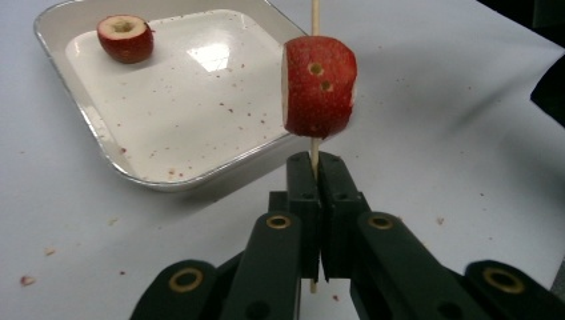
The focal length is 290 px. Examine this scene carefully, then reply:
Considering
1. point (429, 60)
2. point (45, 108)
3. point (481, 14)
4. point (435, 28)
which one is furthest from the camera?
point (481, 14)

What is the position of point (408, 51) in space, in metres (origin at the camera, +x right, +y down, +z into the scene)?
(0.116, -0.100, 0.265)

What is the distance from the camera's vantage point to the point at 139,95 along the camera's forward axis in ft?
0.54

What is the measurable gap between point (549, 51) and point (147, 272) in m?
0.46

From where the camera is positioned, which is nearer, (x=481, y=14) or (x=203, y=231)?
(x=203, y=231)

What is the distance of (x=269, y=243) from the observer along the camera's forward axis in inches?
2.46

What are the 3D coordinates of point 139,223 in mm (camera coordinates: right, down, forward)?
(-62, 27, 125)

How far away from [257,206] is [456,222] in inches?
4.40

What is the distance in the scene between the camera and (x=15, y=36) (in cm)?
17.3

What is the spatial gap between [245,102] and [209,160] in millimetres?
49

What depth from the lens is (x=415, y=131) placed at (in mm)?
200

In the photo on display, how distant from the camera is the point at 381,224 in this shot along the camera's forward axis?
0.226ft

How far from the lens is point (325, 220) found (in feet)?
0.26

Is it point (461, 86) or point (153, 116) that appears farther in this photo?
point (461, 86)

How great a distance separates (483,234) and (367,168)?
7.2 centimetres

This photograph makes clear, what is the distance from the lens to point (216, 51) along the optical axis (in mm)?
200

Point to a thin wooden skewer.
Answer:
(315, 20)

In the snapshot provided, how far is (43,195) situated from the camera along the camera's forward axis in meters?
0.12
